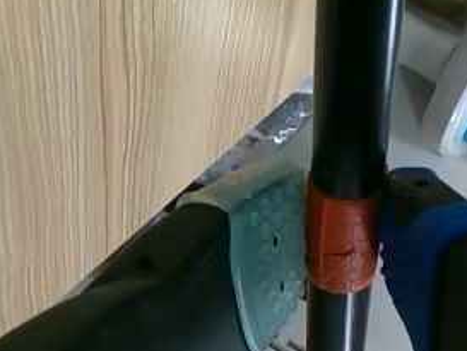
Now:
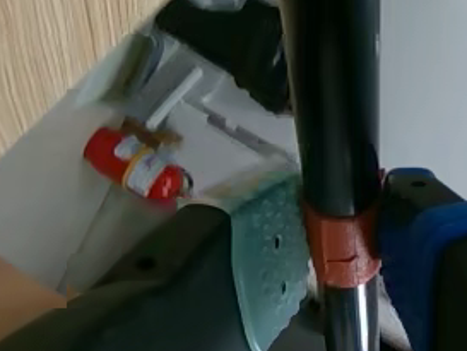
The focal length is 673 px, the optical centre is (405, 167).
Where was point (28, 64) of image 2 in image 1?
[48, 261]
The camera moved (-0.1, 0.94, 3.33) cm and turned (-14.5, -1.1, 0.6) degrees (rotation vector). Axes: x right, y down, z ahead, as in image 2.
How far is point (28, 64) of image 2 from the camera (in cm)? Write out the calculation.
Same point in image 1: (48, 261)
Lens distortion: too large to triangulate
Depth: about 27.2 cm
